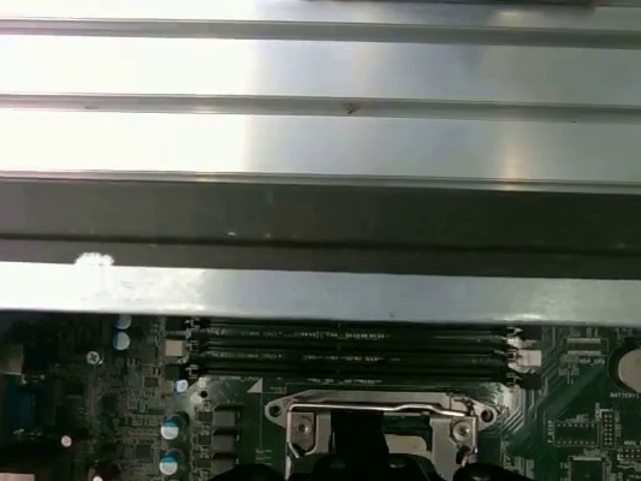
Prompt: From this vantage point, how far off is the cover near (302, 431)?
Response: Its depth is about 20.5 cm.

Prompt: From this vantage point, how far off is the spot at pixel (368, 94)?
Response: Its depth is about 24.5 cm.

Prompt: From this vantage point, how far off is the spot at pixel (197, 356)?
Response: Its depth is about 20.8 cm.

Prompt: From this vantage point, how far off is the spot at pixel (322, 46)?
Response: Its depth is about 24.7 cm.

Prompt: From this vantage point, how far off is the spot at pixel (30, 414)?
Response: Its depth is about 20.6 cm.

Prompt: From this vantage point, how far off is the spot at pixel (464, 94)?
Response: Its depth is about 24.4 cm.

